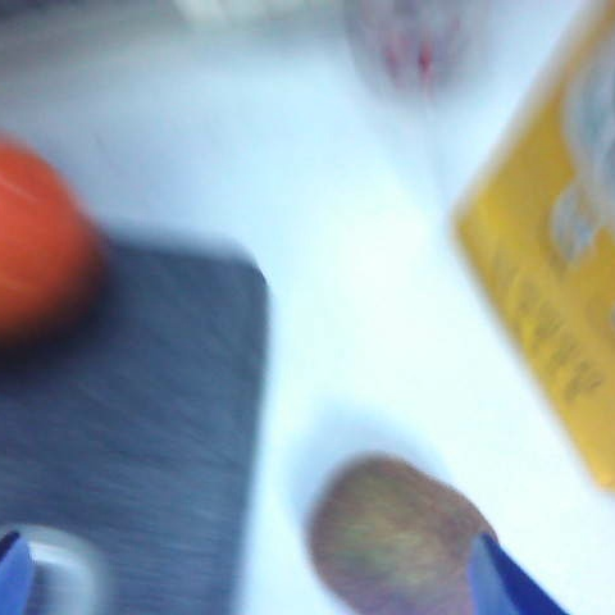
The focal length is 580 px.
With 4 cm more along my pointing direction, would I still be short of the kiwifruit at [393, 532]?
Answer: Yes.
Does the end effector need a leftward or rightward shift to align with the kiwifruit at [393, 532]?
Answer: Right.
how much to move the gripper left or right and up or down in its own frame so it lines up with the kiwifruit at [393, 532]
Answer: Right 3.9 cm, down 8.4 cm.
